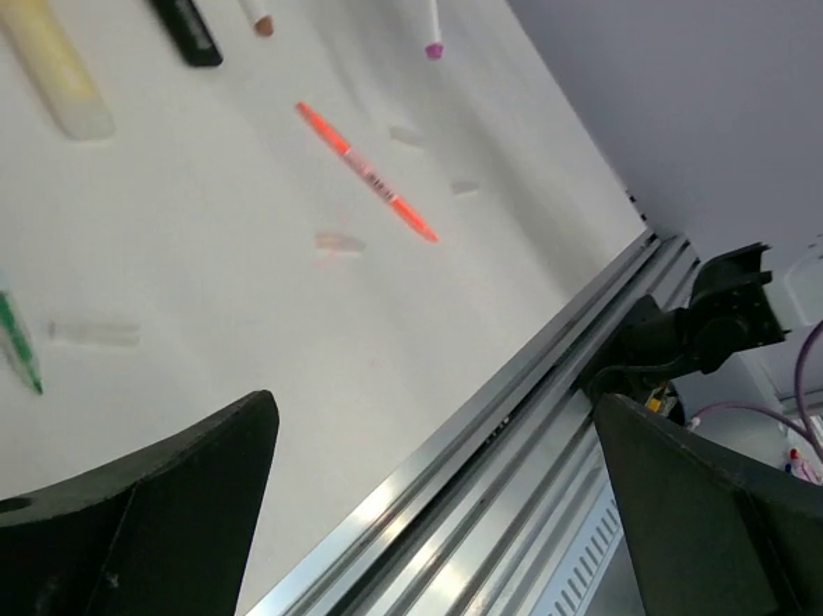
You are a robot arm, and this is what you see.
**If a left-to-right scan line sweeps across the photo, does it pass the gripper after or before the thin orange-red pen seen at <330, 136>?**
after

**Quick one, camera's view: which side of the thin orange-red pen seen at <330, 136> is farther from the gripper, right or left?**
left

